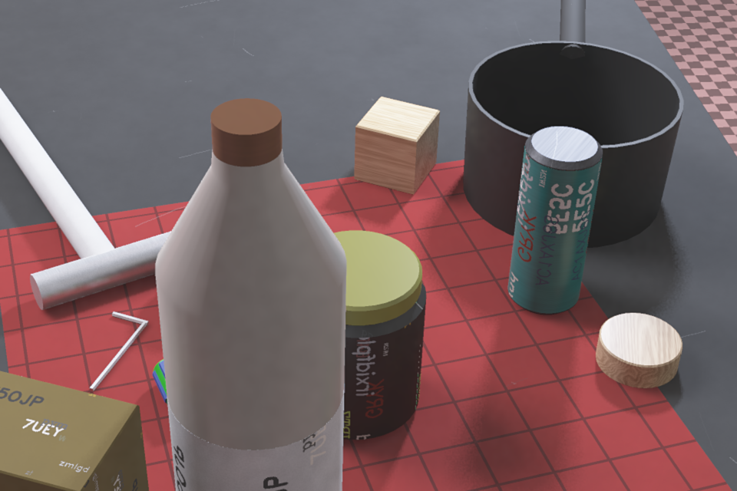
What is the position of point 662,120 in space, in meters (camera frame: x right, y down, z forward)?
(0.243, -0.103, 1.025)

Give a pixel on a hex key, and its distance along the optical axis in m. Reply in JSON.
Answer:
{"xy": [123, 348], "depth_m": 0.867}

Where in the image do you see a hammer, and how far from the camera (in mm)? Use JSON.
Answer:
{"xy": [74, 225], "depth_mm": 947}

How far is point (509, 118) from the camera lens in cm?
108.5

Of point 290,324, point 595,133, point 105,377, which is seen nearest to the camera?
point 290,324

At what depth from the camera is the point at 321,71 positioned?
1198 millimetres

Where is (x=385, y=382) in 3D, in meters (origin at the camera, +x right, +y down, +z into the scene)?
(0.010, 0.085, 0.774)

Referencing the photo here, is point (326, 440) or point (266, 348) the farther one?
point (326, 440)

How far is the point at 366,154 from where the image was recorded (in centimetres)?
102.9

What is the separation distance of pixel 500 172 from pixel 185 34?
1.419ft

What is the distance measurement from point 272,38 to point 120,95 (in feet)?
0.590

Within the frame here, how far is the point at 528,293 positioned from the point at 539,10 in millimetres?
508

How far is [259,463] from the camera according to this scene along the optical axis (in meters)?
0.591

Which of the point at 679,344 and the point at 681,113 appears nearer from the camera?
the point at 679,344

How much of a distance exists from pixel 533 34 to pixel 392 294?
0.598 m

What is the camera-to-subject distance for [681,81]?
1.202m

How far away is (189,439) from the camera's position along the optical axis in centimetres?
59.7

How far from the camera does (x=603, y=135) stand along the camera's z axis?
3.583ft

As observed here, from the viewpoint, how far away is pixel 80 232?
0.939 metres
